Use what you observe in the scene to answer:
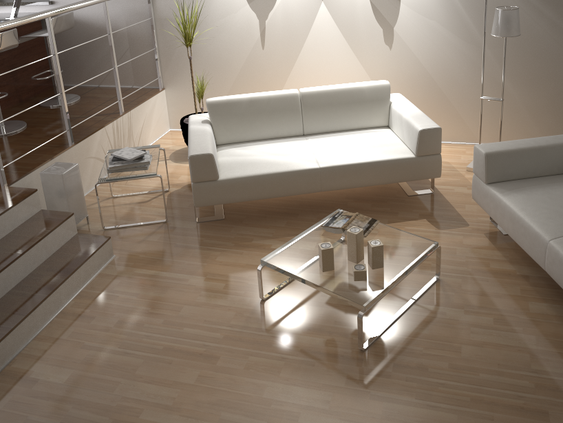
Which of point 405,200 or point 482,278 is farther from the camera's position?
point 405,200

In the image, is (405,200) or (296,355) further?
(405,200)

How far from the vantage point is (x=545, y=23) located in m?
4.70

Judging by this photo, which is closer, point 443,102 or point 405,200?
point 405,200

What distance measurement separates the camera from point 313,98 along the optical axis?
4.63 meters

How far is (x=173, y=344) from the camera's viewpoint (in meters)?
3.26

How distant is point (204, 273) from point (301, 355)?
3.12ft

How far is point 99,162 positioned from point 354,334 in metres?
2.82

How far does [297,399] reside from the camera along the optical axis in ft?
9.44

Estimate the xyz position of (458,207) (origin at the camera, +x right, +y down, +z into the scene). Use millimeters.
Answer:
(1259, -32, 4341)

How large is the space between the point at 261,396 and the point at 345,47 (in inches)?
131

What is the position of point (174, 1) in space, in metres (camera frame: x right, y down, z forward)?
(-1.02, -1.98, 5.51)

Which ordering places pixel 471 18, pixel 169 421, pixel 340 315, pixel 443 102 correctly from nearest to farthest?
pixel 169 421 < pixel 340 315 < pixel 471 18 < pixel 443 102

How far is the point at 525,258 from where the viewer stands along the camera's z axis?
3.74 meters

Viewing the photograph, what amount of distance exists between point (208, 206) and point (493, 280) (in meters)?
2.09

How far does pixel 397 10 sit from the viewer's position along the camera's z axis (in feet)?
16.3

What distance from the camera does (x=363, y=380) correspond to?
9.69ft

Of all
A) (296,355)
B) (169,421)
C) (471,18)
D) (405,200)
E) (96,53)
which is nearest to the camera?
(169,421)

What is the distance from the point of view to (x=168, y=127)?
616cm

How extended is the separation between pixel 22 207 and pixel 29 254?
40cm

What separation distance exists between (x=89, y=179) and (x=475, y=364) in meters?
3.31

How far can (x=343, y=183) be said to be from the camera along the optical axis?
4.25 metres

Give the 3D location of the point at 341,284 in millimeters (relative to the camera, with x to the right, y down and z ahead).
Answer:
(308, 363, 3190)
